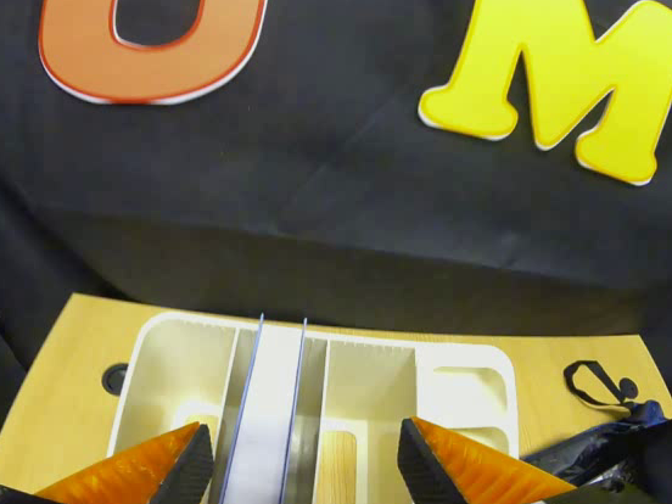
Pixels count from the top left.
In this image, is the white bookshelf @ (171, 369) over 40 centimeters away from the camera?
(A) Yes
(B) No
(B)
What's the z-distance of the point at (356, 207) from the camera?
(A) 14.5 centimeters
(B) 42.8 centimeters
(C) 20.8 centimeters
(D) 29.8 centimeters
(B)
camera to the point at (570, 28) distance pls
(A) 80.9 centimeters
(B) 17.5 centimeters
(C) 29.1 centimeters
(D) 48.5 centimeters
(C)
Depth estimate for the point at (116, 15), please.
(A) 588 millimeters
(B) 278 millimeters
(B)
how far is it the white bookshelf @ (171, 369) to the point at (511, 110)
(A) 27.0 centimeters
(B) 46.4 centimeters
(B)
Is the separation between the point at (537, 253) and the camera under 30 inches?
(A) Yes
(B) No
(A)
